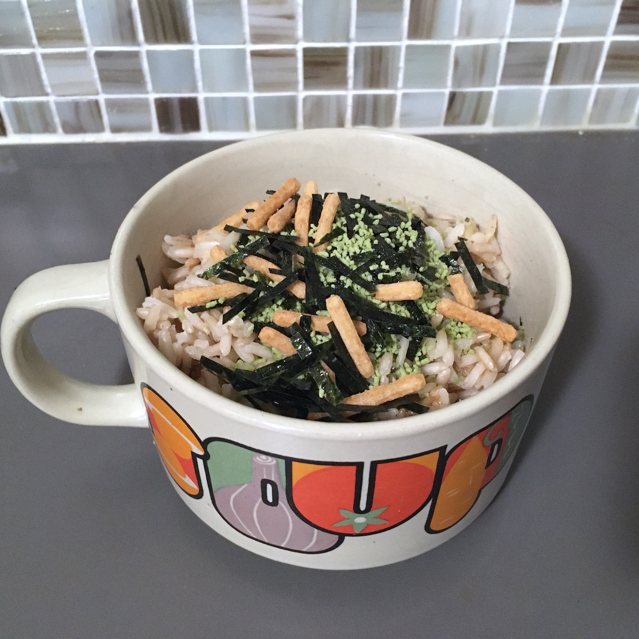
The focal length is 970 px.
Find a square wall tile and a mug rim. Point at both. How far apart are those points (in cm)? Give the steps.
Square wall tile: at (69, 73), depth: about 40.7 cm
Mug rim: at (313, 426), depth: about 22.5 cm
Offset in the image plane: about 16.5 cm
Depth offset = 40.7 - 22.5 = 18.2 cm
Straight-line distance = sqrt(offset in the image plane^2 + depth offset^2) = sqrt(16.5^2 + 18.2^2) = 24.6 cm
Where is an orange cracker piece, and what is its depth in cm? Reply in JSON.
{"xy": [314, 321], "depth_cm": 26.7}
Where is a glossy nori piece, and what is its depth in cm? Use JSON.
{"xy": [471, 267], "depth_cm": 29.2}
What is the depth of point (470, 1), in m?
0.39
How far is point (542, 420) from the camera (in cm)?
31.7
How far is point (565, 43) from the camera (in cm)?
40.8
